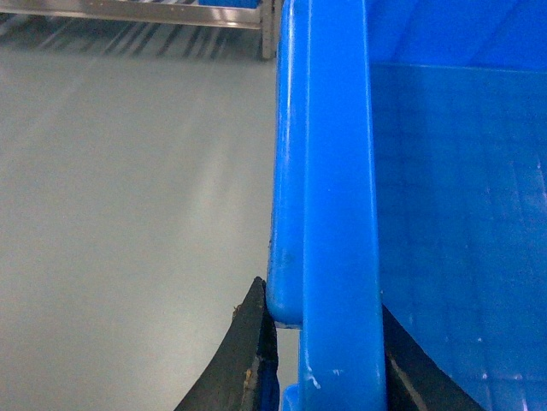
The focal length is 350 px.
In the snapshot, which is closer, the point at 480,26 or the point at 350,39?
the point at 350,39

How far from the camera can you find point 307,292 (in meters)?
0.07

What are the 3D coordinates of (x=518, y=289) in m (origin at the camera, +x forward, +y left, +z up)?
(0.230, -0.158, -0.051)

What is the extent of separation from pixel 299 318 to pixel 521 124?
0.928 feet

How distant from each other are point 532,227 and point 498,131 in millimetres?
76

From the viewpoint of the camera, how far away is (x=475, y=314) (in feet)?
0.73

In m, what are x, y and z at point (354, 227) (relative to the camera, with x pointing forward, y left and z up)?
(0.069, -0.014, -0.003)

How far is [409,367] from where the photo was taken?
0.07 metres

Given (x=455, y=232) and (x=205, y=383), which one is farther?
(x=455, y=232)

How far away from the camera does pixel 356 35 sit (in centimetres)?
8.2

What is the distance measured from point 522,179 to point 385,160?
0.10 meters

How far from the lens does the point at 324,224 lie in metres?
0.07

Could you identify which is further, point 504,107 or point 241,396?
point 504,107

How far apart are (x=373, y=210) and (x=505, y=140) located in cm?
25.2

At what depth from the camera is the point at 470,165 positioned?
0.837 feet

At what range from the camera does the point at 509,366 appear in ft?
0.70

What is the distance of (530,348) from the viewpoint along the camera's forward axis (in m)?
0.22

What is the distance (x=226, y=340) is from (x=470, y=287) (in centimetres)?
20.7

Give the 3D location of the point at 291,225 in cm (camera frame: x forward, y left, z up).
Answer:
(7.5, -0.2, -0.3)

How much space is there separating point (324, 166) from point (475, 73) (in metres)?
0.27

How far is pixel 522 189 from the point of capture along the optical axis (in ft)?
0.83
